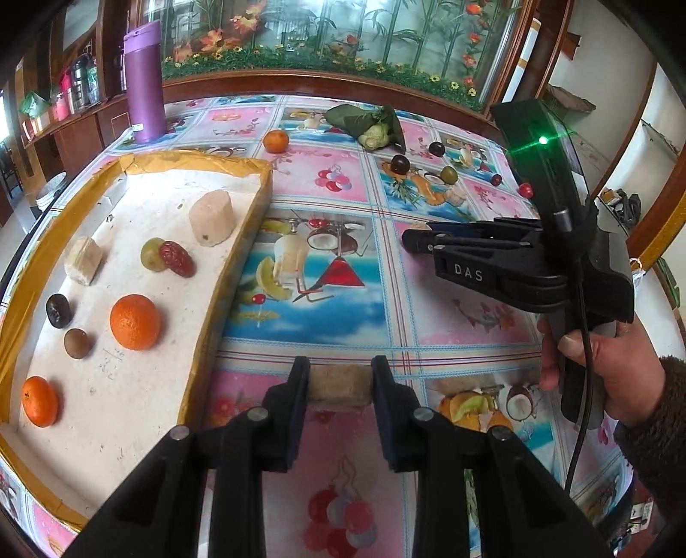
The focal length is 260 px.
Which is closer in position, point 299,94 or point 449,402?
point 449,402

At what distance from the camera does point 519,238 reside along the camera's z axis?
0.531 ft

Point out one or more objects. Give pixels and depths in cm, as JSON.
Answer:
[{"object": "tray", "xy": [232, 253], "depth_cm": 13.7}]

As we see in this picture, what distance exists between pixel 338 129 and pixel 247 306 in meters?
0.35

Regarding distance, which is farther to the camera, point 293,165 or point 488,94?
point 488,94

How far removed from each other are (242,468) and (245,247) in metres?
0.14

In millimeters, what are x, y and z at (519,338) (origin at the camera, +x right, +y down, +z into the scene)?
(160, 38, 193)

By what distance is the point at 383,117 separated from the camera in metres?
0.32

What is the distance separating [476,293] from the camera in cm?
21.3

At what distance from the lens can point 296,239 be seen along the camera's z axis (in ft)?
0.68

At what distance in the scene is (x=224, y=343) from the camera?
0.496 feet

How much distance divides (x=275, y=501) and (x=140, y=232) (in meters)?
0.23

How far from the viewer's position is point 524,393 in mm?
163

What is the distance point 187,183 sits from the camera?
0.704 ft

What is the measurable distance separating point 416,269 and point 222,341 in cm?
15.9

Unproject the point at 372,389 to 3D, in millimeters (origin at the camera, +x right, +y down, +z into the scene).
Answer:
(13, 37, 101)

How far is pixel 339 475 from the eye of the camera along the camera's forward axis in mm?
119

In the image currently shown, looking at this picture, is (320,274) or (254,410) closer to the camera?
(254,410)
